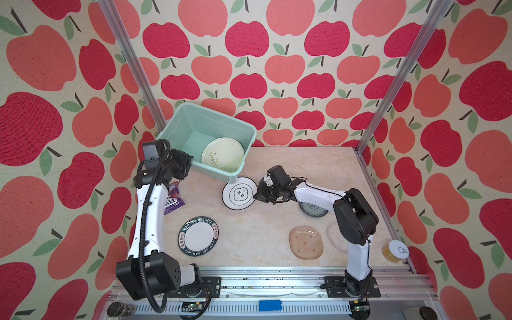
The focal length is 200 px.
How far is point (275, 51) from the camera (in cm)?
86.1
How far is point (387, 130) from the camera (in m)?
1.016
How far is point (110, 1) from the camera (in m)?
0.697
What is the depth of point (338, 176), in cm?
109.7
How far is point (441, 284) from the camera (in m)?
0.719
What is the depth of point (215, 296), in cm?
73.2
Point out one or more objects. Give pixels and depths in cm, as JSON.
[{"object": "cream plate with flower sprig", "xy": [225, 154], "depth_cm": 95.0}, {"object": "mint green plastic bin", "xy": [191, 127], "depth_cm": 95.7}, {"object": "dark round object", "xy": [428, 313], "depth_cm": 61.7}, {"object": "purple Fox's candy bag", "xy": [174, 200], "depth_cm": 96.6}, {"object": "aluminium base rail", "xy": [229, 294], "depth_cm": 74.1}, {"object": "blue block on rail", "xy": [275, 305], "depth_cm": 71.1}]
